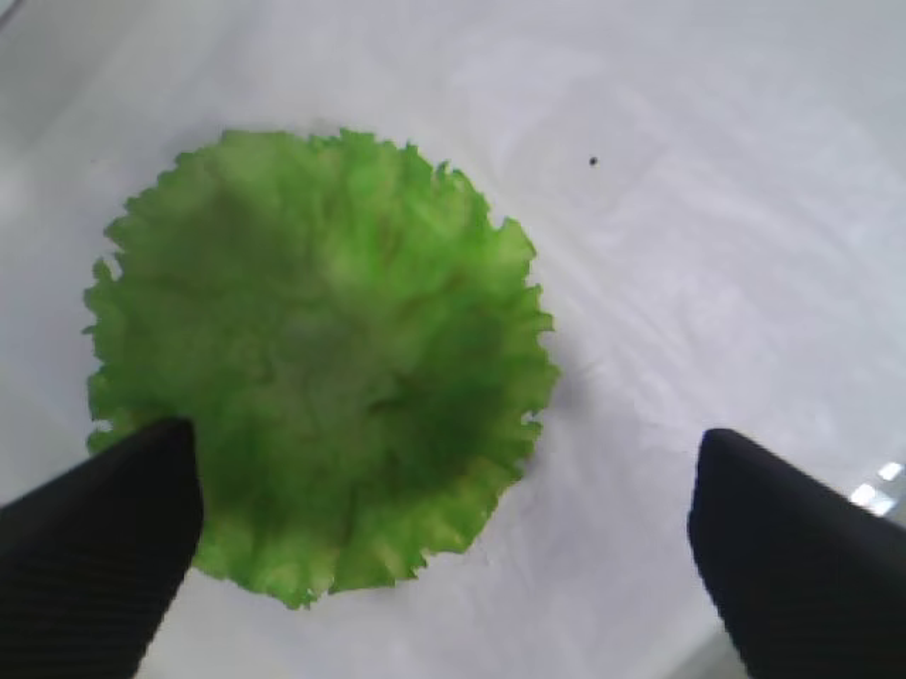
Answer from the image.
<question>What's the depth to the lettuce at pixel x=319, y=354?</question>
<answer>16.9 centimetres.</answer>
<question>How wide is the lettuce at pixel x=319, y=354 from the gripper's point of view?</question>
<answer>11.4 centimetres.</answer>
